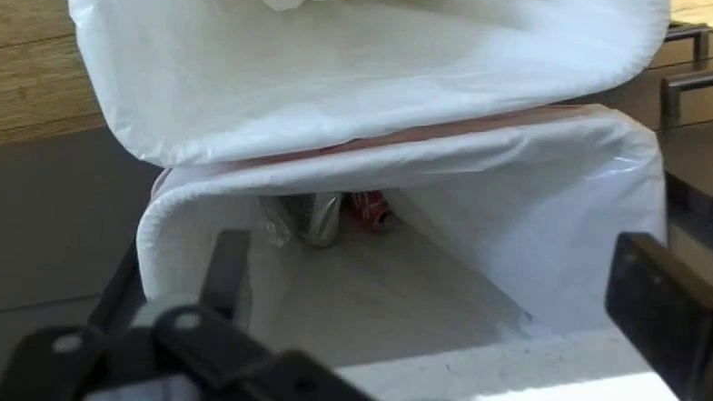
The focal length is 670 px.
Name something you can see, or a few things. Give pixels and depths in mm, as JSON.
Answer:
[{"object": "red can", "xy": [371, 211], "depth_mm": 764}, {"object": "silvery can", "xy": [319, 222], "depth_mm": 718}, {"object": "rubbish bin", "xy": [534, 238], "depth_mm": 553}]

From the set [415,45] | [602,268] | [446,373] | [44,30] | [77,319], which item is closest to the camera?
[446,373]

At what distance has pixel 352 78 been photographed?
52.7 centimetres

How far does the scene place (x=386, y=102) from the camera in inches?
18.51

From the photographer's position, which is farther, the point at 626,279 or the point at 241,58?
the point at 241,58

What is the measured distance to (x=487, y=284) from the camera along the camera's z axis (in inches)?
25.52

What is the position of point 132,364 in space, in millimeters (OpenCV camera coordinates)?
(-38, 28, 110)

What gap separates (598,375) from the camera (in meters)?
0.278

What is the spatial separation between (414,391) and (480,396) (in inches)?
1.09

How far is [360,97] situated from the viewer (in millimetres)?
482

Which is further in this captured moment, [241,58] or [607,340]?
[241,58]

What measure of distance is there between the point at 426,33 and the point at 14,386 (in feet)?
1.876

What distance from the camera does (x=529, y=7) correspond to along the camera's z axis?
56.8cm

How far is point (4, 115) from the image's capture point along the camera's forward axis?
107.2cm

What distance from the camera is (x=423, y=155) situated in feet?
1.480

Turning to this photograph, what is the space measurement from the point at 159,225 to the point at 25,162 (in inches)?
22.09

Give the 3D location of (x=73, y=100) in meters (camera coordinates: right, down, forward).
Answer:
(-0.472, -0.167, 1.073)

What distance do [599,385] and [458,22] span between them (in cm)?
42.3
